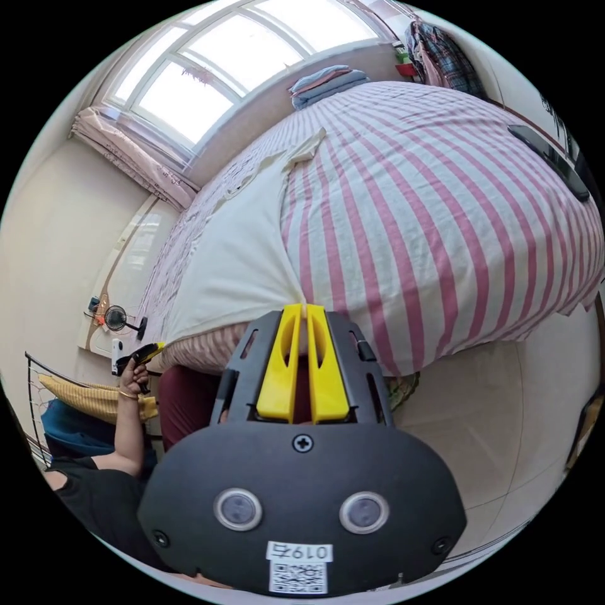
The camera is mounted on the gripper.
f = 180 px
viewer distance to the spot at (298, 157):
17in.
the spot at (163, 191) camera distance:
69in.
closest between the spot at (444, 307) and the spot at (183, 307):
The spot at (444, 307).
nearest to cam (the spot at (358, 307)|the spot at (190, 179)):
The spot at (358, 307).
